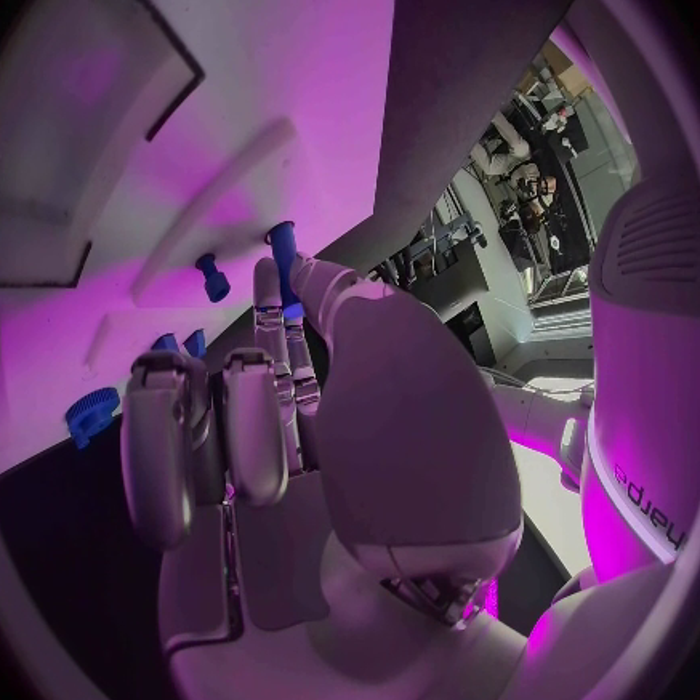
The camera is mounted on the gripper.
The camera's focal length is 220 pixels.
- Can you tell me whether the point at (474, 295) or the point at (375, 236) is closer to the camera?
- the point at (375, 236)
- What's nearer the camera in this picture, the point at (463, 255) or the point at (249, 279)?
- the point at (249, 279)
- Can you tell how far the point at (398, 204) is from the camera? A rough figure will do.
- 25 cm
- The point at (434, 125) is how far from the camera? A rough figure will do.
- 13 cm
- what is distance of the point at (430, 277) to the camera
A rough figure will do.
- 134 cm
